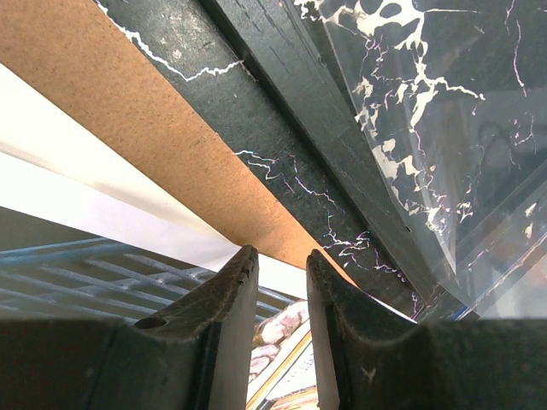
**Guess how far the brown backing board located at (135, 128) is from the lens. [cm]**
The depth is 11.3 centimeters.

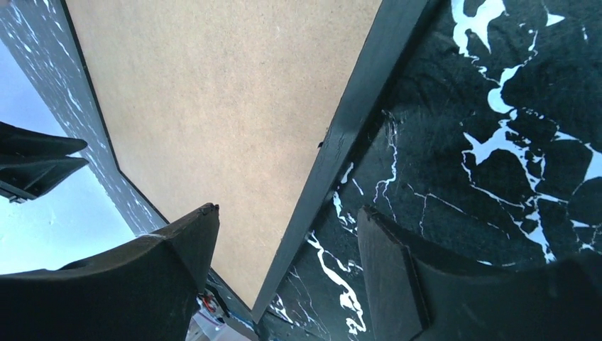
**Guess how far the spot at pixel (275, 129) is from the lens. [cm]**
The depth is 18.9 centimeters.

